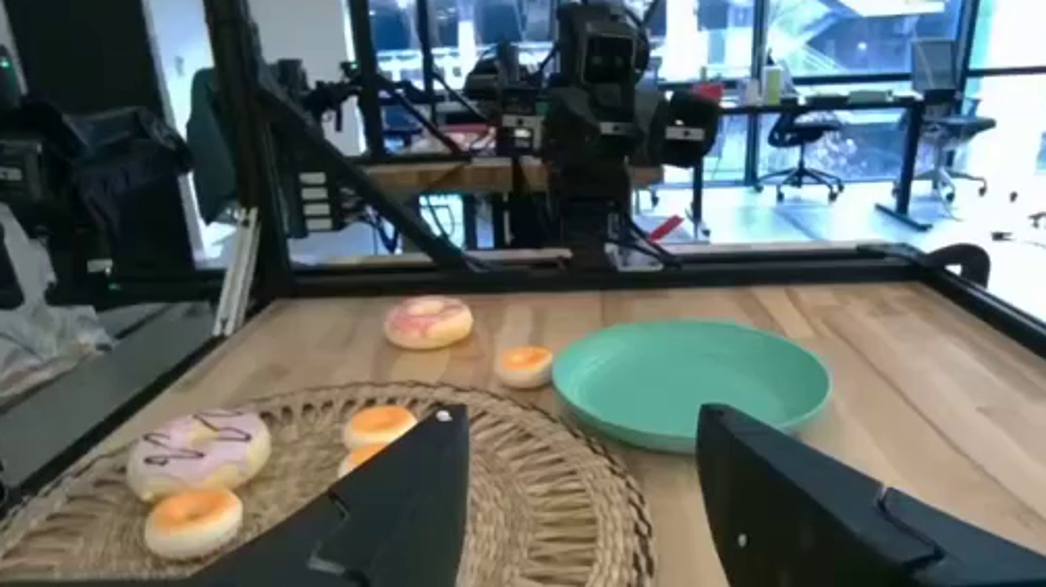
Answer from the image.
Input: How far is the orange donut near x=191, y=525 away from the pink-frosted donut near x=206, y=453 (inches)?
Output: They're about 2.3 in apart.
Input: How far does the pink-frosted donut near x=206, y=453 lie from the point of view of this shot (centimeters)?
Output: Somewhere near 39.4 cm.
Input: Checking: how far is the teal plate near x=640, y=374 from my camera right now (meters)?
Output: Roughly 0.542 m from the viewpoint.
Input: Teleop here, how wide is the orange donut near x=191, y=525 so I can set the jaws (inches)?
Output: I'd estimate 1.9 in.
